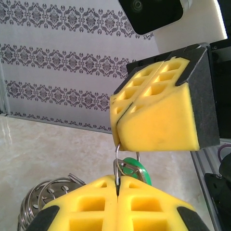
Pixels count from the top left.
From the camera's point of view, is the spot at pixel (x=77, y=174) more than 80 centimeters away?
No.

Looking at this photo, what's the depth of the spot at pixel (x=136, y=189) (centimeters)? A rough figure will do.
About 8 centimeters.

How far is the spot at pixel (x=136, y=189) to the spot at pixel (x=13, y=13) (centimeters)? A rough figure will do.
About 73 centimeters.

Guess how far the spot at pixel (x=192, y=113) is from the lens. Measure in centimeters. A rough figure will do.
About 9 centimeters.

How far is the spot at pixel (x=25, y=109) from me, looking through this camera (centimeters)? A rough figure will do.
About 77 centimeters.

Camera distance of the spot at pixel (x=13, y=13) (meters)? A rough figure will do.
About 0.61 meters.

